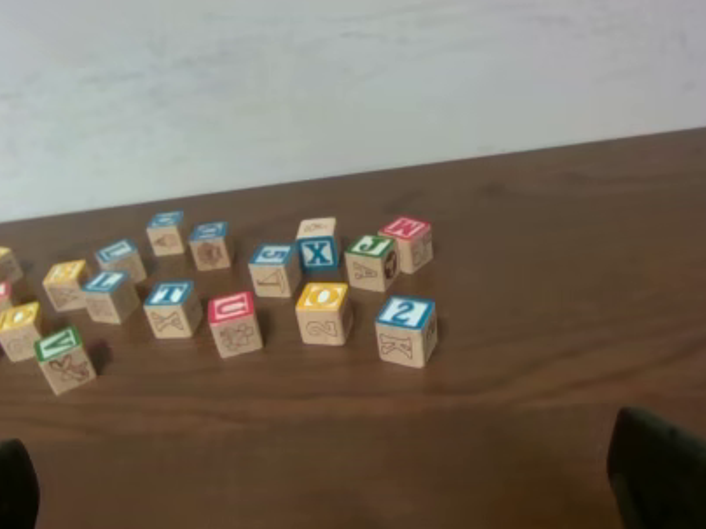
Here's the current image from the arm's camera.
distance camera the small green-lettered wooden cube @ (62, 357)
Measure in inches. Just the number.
14.8
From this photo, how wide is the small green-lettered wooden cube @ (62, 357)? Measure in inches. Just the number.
1.1
